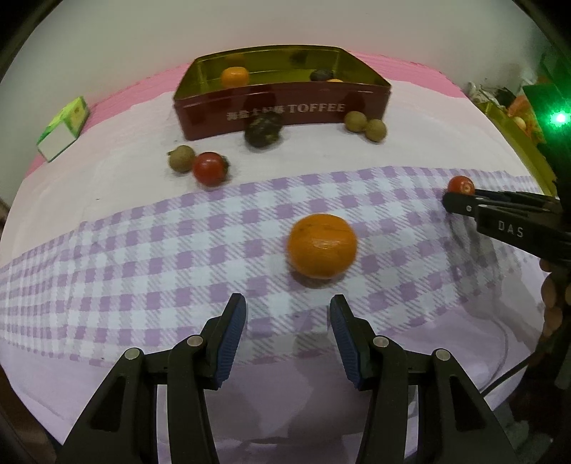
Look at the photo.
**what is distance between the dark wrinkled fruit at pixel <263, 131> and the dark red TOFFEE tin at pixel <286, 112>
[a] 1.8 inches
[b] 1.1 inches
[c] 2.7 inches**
a

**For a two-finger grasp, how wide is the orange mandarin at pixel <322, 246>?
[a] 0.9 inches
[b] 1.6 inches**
b

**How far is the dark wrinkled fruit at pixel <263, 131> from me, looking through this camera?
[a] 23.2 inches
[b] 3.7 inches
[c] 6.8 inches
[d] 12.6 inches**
c

